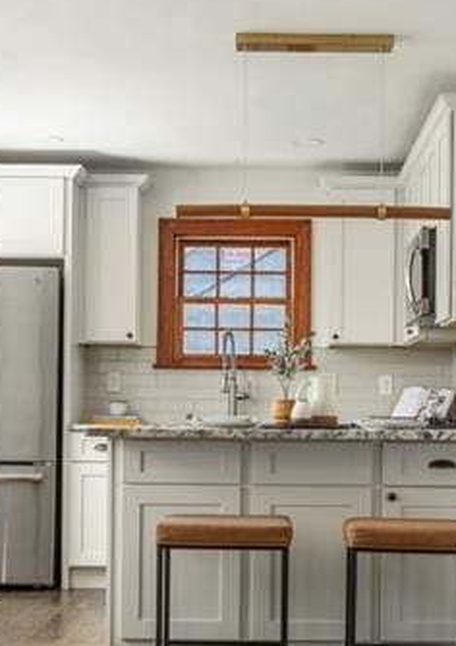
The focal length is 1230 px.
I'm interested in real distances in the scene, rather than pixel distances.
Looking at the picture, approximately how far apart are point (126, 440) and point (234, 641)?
2.88 feet

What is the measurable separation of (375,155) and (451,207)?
6.69 feet

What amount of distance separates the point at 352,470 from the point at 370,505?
6.0 inches

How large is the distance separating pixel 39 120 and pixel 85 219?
3.40ft

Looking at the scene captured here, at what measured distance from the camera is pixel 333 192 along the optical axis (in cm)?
794

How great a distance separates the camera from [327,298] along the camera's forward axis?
7846 millimetres

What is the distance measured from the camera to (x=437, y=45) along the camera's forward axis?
5.36 metres

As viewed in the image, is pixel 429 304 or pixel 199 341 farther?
pixel 199 341

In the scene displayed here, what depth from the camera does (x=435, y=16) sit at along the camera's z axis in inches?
196

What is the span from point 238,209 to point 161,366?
2771mm

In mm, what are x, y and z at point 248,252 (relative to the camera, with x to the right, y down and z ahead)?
(136, -466, 8158)

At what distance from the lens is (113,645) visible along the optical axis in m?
4.79

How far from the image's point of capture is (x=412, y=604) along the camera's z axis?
4.70 m

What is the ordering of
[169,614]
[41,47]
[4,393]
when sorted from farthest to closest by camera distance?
[4,393]
[41,47]
[169,614]

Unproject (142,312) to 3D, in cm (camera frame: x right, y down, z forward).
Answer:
(-56, -7, 808)

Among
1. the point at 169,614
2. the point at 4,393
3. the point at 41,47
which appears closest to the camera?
the point at 169,614

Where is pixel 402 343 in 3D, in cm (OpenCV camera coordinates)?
(109, 13, 763)

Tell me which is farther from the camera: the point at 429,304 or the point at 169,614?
the point at 429,304

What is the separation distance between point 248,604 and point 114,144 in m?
3.63

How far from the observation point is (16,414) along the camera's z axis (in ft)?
23.7

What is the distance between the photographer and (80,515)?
733 cm

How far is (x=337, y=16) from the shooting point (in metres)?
5.10

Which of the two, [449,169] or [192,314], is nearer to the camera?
[449,169]
